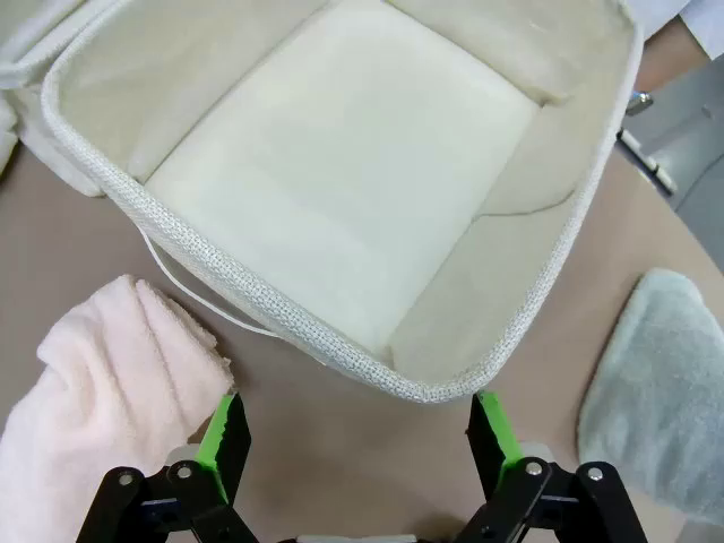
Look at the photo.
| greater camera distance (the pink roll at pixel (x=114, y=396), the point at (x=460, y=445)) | The point at (x=460, y=445). |
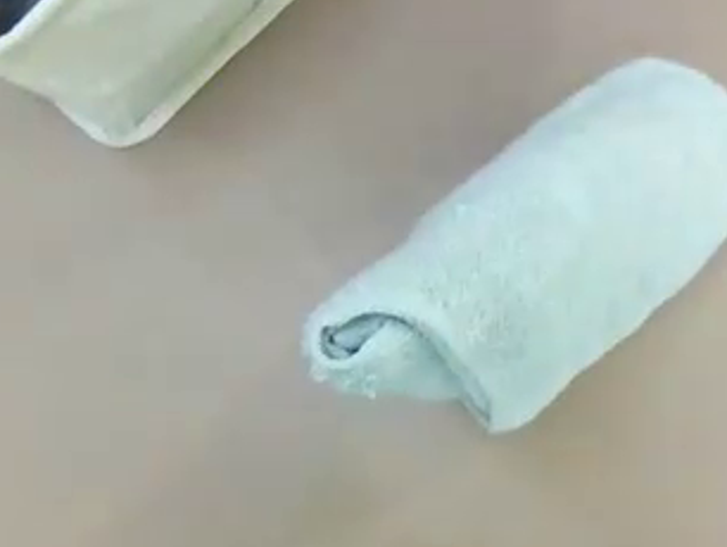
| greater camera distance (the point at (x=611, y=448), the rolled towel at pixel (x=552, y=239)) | The point at (x=611, y=448). |
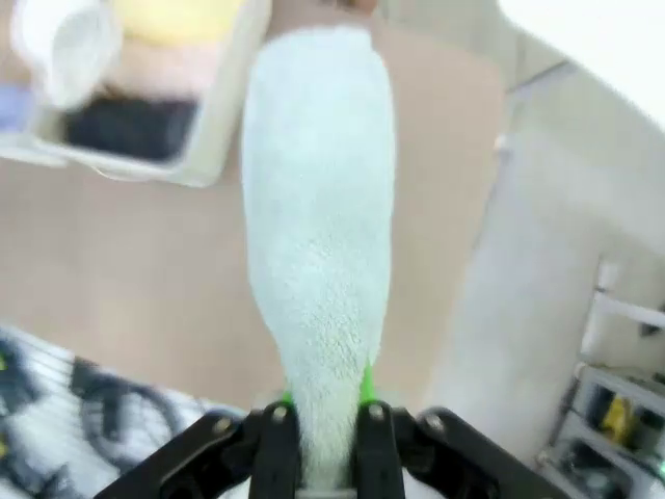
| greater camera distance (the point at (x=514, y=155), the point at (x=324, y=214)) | The point at (x=514, y=155). |
